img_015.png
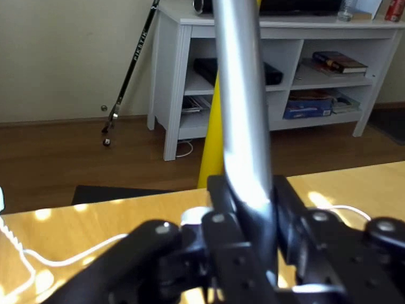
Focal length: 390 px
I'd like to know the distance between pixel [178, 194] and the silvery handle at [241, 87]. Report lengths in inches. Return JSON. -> {"result_in": 7}
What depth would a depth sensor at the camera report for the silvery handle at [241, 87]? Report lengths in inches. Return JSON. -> {"result_in": 6}
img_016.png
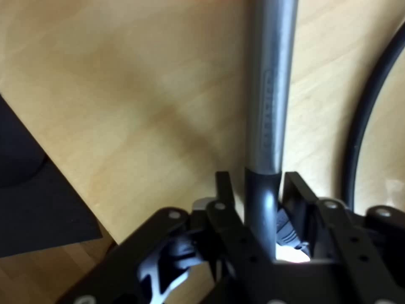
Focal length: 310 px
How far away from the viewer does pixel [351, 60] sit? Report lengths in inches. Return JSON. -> {"result_in": 6}
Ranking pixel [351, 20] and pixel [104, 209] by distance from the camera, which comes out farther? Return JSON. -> {"result": "pixel [104, 209]"}
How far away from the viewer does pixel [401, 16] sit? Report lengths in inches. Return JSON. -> {"result_in": 6}
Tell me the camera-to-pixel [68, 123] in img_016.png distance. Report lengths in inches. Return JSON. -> {"result_in": 6}
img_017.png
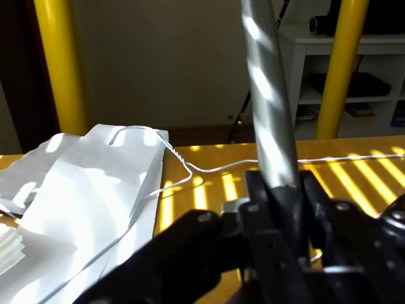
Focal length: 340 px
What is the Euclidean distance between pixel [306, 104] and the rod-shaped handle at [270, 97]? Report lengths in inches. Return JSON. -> {"result_in": 68}
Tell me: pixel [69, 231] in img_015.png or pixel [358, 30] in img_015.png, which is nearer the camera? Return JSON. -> {"result": "pixel [69, 231] in img_015.png"}
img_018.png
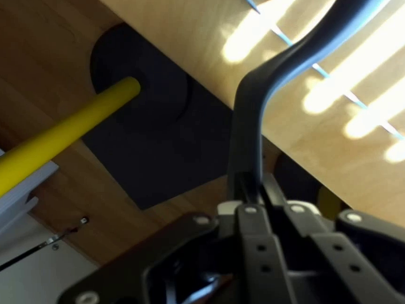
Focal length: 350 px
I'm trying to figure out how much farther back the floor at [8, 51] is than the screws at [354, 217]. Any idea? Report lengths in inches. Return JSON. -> {"result_in": 44}
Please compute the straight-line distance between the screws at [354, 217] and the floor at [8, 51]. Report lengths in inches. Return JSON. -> {"result_in": 56}
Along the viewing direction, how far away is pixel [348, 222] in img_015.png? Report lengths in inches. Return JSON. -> {"result_in": 13}
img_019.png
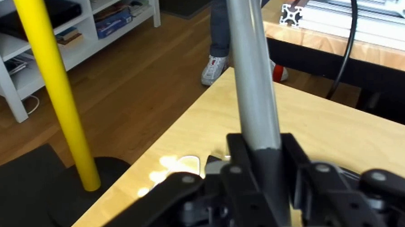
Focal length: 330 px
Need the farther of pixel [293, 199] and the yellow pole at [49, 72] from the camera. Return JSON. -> {"result": "yellow pole at [49, 72]"}
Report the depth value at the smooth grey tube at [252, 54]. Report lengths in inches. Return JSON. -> {"result_in": 6}
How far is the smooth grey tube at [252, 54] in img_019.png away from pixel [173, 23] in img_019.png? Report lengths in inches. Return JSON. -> {"result_in": 92}
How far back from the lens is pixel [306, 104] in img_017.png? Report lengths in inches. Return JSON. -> {"result_in": 70}
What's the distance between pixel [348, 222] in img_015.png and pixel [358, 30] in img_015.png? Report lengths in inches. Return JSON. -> {"result_in": 67}
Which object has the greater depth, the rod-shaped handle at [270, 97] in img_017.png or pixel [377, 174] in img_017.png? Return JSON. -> {"result": "pixel [377, 174] in img_017.png"}
